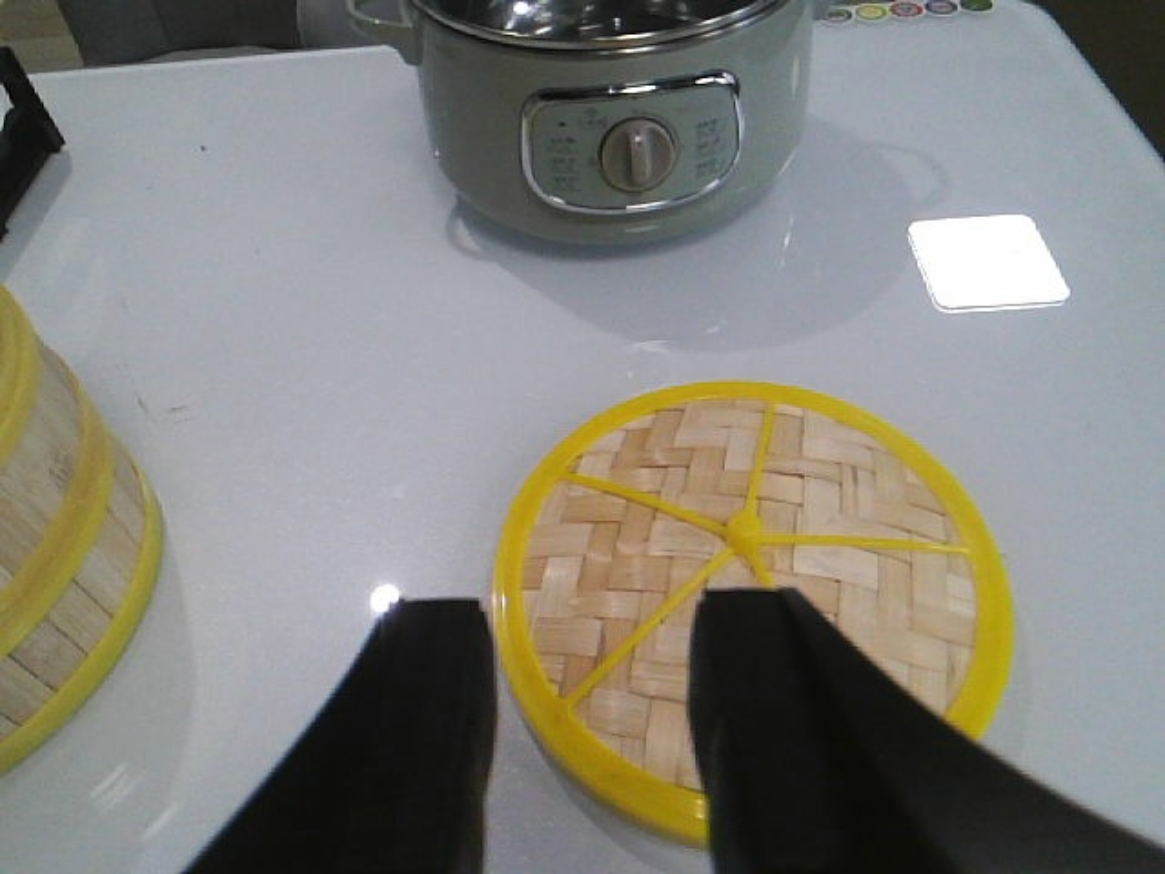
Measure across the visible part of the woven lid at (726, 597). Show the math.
True size ~ 21.7 cm
Edge pixels: (512, 681), (968, 503)
Apparent size = sqrt((968 - 512)**2 + (681 - 503)**2) = 490 px
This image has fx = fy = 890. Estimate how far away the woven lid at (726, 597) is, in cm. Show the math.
Depth = focal length * true size / apparent size = 890 * 21.7 / 490 = 39.4 cm
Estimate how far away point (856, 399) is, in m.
0.476
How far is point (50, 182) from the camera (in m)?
0.656
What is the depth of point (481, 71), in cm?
47.9
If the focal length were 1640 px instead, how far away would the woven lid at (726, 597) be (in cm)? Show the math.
Depth = focal length * true size / apparent size = 1640 * 21.7 / 490 = 72.6 cm
